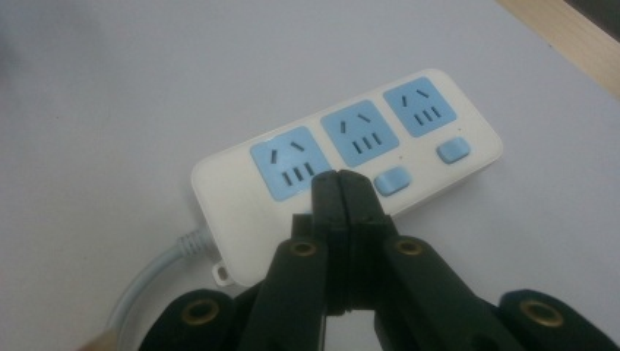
Question: At what distance from the camera does the spot at pixel 617,104 appear? Use a full sentence.
Answer: The estimated depth of the spot at pixel 617,104 from the camera is 9.4 inches.

Question: Guess how far the blue switch @ 391,180 is from the lens. Use a full sentence.
Answer: The blue switch @ 391,180 has a depth from the camera of 6.5 inches.

Question: What's the camera's distance to the power strip @ 351,157? Use a full sentence.
Answer: The distance from the camera to the power strip @ 351,157 is 6.7 inches.

Question: What's the difference between how far the spot at pixel 104,53 is and how far the spot at pixel 398,163 is from the camera? Use a full sentence.
Answer: With the spot at pixel 398,163 set to zero depth, the spot at pixel 104,53 sits at 1.9 inches.

Question: Depth to the spot at pixel 603,167, please. Use a full sentence.
Answer: Seen from the camera, the spot at pixel 603,167 lies at a depth of 8.5 inches.

